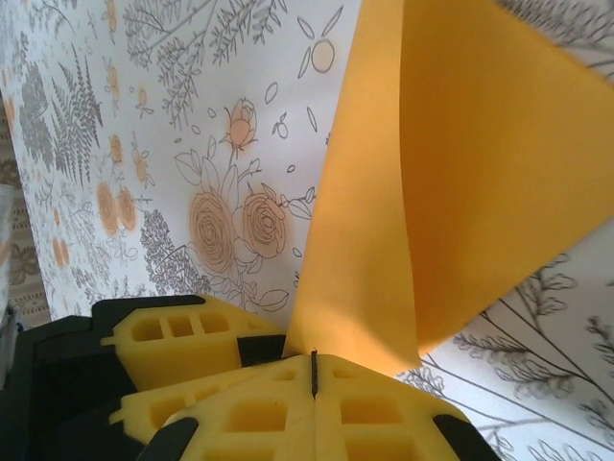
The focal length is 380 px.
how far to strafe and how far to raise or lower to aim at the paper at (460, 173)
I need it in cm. right: 3.5 cm, up: 4.7 cm
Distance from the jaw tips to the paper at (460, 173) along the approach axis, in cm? 1.6 cm
